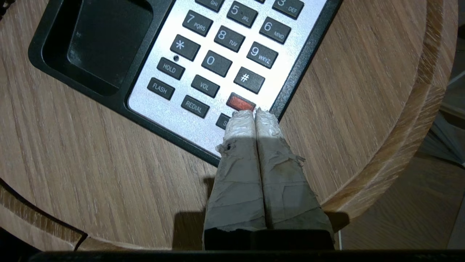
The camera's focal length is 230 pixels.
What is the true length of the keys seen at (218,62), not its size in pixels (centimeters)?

1.5 centimeters.

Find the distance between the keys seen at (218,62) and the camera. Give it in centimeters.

12.9 centimeters.

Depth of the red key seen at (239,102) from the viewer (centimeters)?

13.0 centimeters.

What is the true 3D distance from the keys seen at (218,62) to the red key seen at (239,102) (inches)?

1.0 inches.

